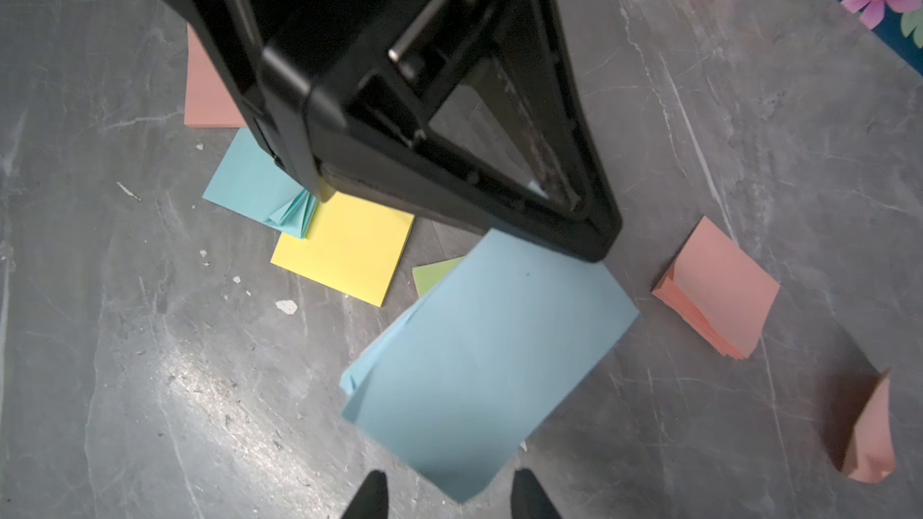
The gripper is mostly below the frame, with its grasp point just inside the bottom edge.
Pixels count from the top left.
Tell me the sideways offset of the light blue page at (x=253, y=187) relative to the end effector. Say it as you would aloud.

Left: thirteen centimetres

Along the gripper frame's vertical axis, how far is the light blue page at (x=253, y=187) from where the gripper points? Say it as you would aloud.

Up: four centimetres

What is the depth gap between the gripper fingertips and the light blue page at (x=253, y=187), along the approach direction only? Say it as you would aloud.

Seventeen centimetres

